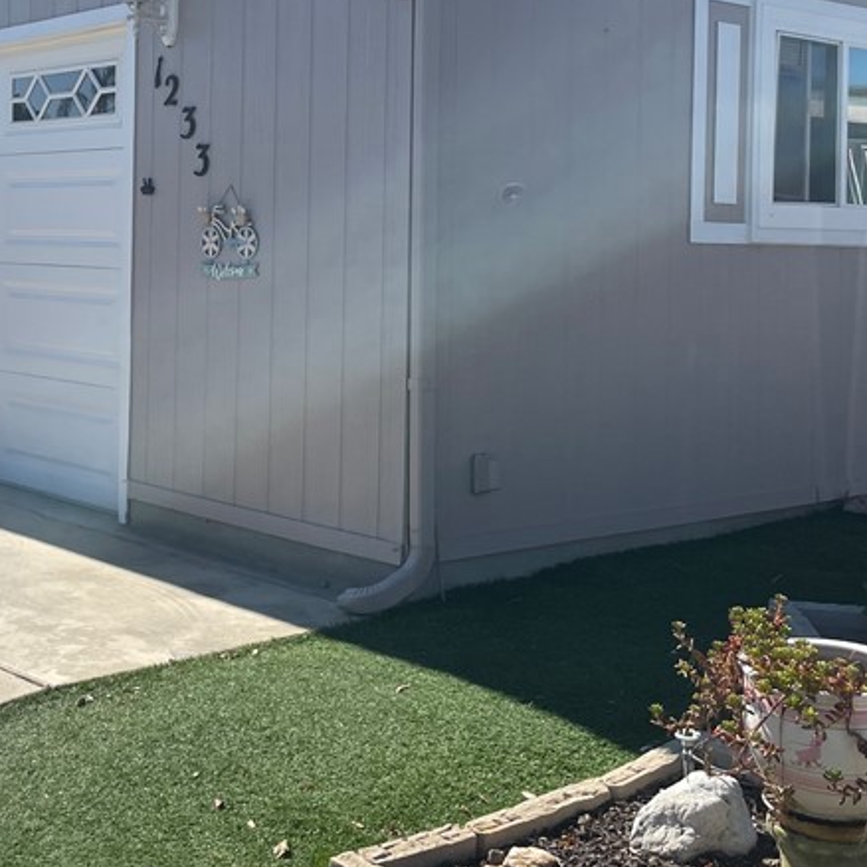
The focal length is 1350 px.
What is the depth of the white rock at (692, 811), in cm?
302.9
